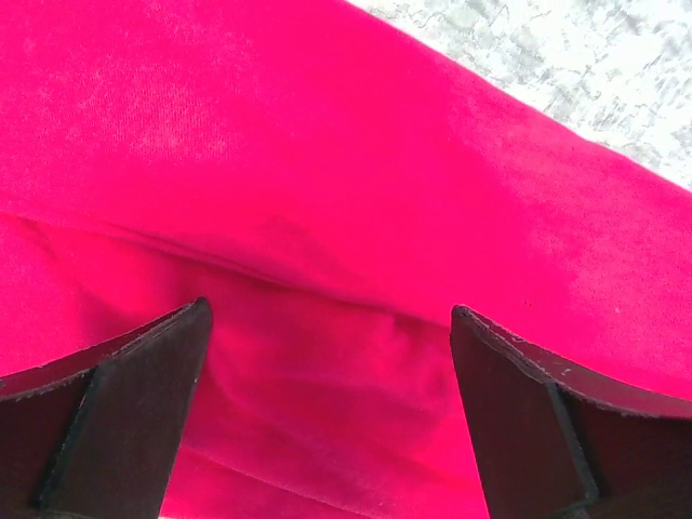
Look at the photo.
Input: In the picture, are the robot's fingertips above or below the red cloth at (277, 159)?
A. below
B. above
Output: A. below
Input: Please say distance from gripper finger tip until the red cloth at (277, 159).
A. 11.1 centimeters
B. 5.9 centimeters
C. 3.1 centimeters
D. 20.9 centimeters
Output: B. 5.9 centimeters
